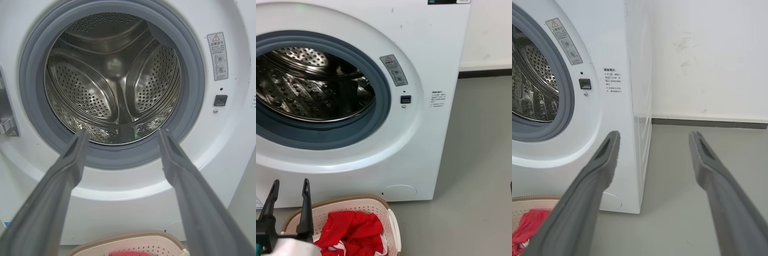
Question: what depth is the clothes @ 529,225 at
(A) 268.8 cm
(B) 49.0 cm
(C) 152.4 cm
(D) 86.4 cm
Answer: B

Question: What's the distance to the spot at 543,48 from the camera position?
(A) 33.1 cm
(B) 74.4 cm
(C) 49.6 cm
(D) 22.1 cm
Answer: A

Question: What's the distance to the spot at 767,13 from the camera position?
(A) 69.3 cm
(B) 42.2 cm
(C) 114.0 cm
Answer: A

